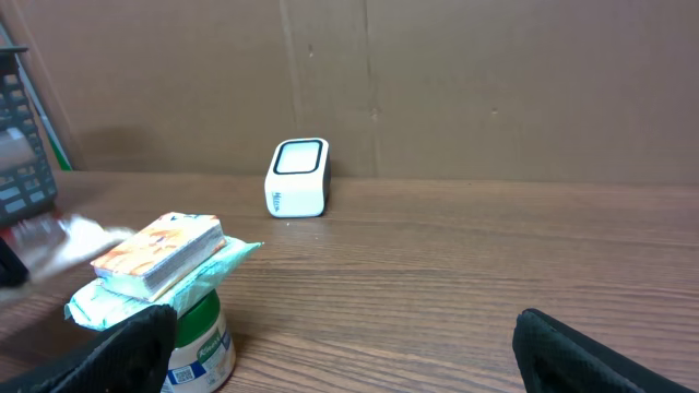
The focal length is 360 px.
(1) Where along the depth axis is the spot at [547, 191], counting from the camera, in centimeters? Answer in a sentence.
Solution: The estimated depth of the spot at [547, 191] from the camera is 53.8 centimetres.
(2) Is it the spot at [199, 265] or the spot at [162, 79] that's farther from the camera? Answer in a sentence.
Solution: Of the spot at [199, 265] and the spot at [162, 79], the camera is farther from the spot at [162, 79].
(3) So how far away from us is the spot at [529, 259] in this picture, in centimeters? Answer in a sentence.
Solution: The spot at [529, 259] sits 39.9 centimetres from the camera.
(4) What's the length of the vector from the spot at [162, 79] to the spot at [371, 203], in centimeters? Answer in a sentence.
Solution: The spot at [162, 79] and the spot at [371, 203] are 51.2 centimetres apart.
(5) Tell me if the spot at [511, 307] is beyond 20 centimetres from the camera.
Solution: yes
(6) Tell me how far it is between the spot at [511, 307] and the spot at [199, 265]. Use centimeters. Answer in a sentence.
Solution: The spot at [511, 307] and the spot at [199, 265] are 28.3 centimetres apart.
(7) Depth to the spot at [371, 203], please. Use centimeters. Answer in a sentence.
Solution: The spot at [371, 203] is at a depth of 56.2 centimetres.
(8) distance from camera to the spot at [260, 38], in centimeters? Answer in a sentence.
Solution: The distance between the lens and the spot at [260, 38] is 61.3 centimetres.
